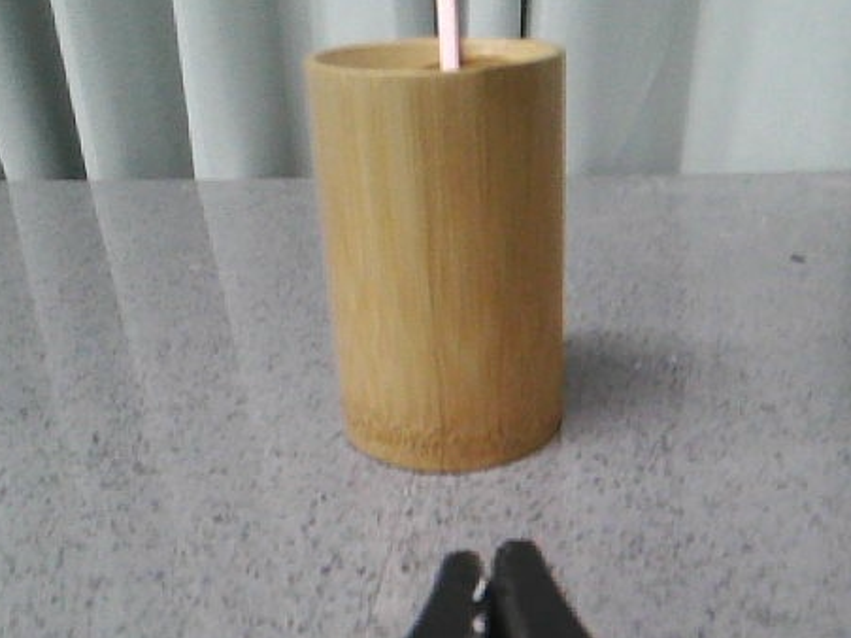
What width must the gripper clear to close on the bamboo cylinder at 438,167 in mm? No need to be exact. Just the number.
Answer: 73
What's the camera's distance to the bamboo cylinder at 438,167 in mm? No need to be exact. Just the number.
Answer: 257
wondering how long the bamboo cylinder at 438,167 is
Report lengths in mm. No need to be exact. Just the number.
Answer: 147
